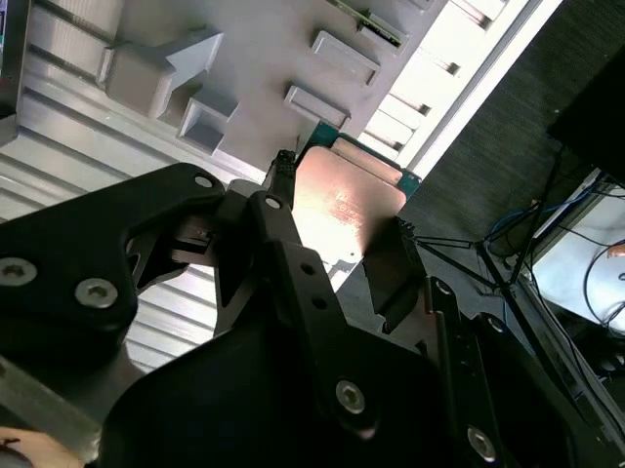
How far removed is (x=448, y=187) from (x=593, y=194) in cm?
41.5

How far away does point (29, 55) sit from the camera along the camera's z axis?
1.066ft

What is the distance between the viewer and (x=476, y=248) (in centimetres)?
128.7

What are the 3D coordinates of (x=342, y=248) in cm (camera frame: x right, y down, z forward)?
(1.3, 0.6, 15.7)

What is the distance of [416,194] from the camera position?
133.2 centimetres

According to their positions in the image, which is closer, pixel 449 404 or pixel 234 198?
pixel 449 404

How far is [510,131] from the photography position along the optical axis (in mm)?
1195

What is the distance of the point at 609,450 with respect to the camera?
0.08 m

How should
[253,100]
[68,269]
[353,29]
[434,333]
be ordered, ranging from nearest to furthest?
[68,269], [434,333], [353,29], [253,100]

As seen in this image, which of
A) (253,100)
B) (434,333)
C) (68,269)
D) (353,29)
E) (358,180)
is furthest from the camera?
(253,100)

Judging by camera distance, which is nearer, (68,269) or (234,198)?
(68,269)

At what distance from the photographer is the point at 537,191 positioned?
1.30 m

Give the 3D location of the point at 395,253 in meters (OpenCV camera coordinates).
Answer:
(0.030, 0.008, 0.140)

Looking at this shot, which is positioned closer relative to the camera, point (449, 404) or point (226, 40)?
point (449, 404)

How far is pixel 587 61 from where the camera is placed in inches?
42.36

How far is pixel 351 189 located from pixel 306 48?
21.7 cm

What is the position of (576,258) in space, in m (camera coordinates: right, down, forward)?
(0.887, 0.089, 1.280)

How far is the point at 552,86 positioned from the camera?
3.658ft

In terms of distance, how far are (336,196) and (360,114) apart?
21.9 cm

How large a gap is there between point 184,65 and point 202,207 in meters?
0.19

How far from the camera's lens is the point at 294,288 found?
0.08 meters

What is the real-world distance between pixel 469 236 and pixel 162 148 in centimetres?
127.9

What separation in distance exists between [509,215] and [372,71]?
48.53 inches
